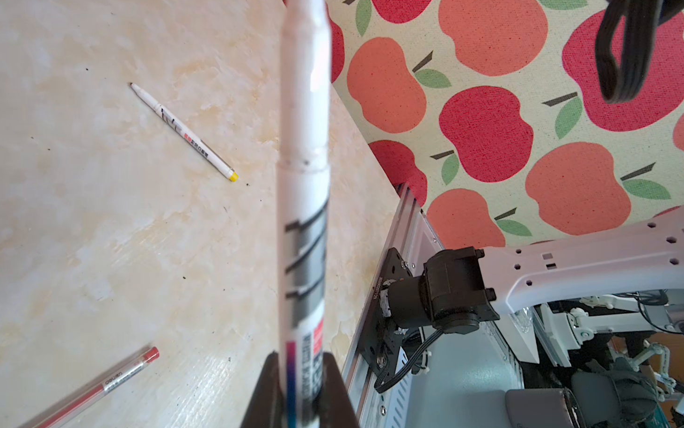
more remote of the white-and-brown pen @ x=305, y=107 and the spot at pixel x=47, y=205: the spot at pixel x=47, y=205
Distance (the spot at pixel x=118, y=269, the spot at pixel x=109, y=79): 15.9cm
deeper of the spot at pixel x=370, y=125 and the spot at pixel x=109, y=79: the spot at pixel x=370, y=125
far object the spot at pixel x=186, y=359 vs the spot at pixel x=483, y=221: the spot at pixel x=483, y=221
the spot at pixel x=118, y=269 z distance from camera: 21.7cm
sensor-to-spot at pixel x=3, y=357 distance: 15.8cm
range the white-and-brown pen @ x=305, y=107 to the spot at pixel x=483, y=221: 74.8cm
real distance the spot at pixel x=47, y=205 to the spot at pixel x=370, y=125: 59.6cm
